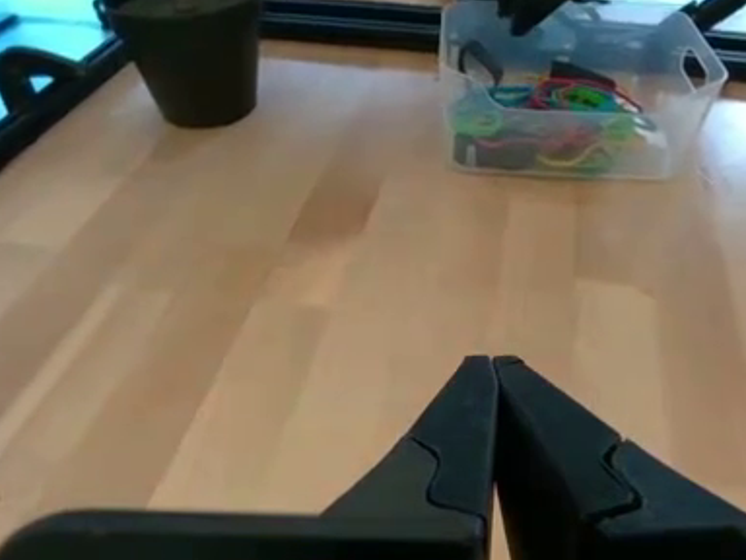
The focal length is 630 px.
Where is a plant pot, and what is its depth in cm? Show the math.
Location: (191, 37)
Opposite edges: (125, 46), (257, 46)
Size in pixels = 257 - 125 = 132 px
True size ≈ 9.8 cm
Depth = focal length * true size / size in pixels = 630 * 9.8 / 132 = 46.8 cm
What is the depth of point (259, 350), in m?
0.351
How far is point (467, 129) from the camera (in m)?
0.454
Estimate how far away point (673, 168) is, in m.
0.468
